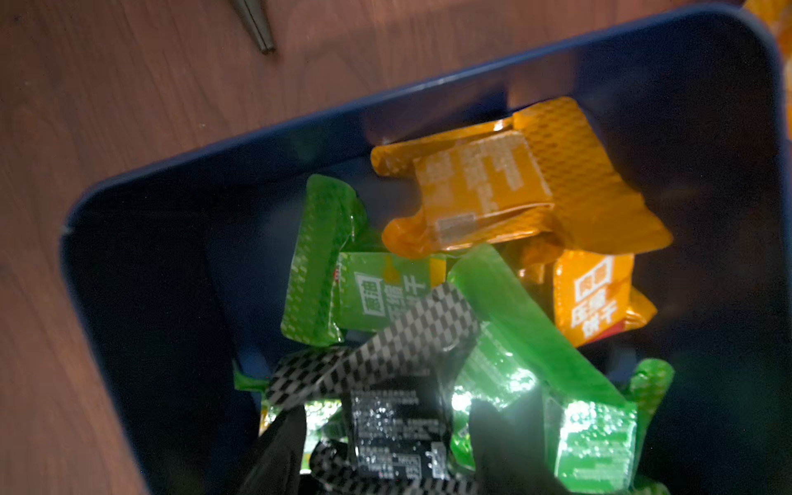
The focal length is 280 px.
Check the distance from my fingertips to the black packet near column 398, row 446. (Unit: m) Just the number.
0.014
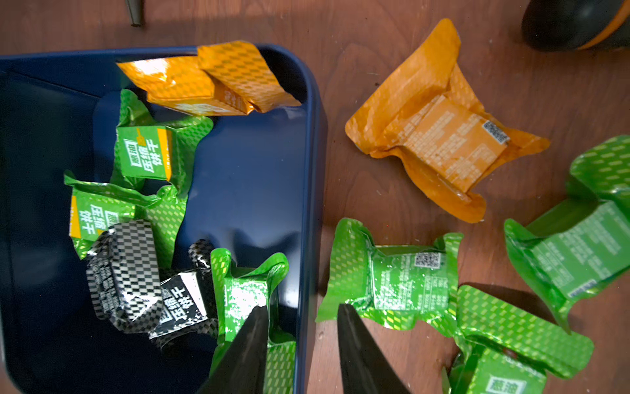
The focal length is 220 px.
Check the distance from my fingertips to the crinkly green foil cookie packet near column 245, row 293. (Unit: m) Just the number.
0.055
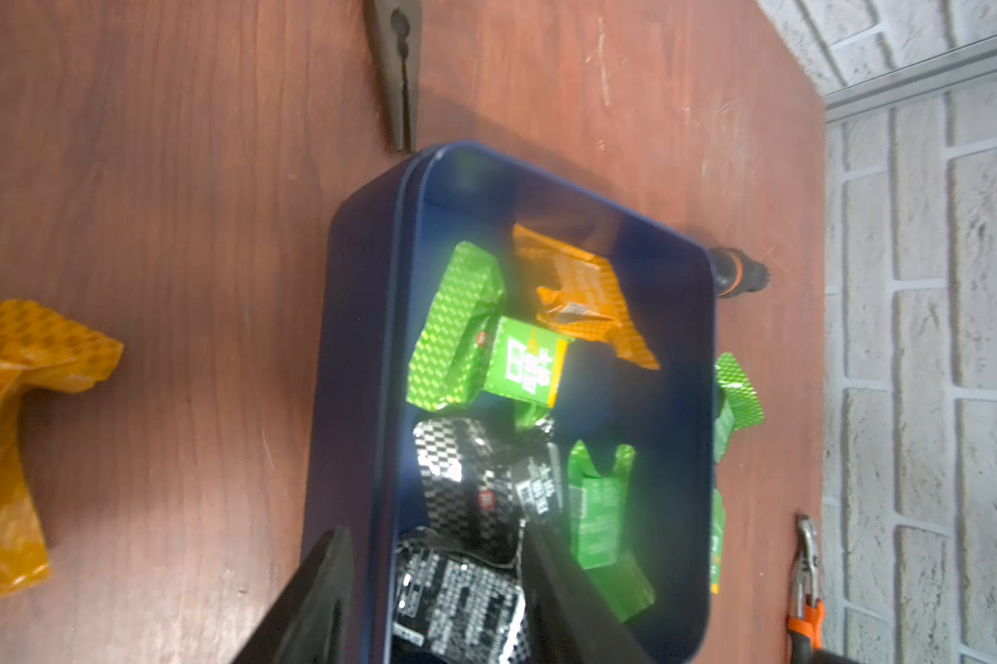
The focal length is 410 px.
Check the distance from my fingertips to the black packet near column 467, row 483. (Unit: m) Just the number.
0.076
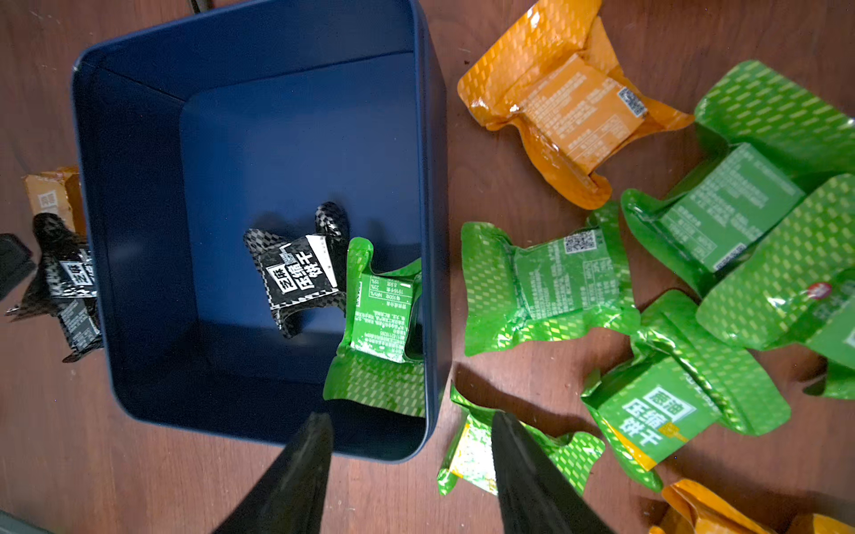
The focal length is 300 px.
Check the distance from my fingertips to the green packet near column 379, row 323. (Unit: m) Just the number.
0.072
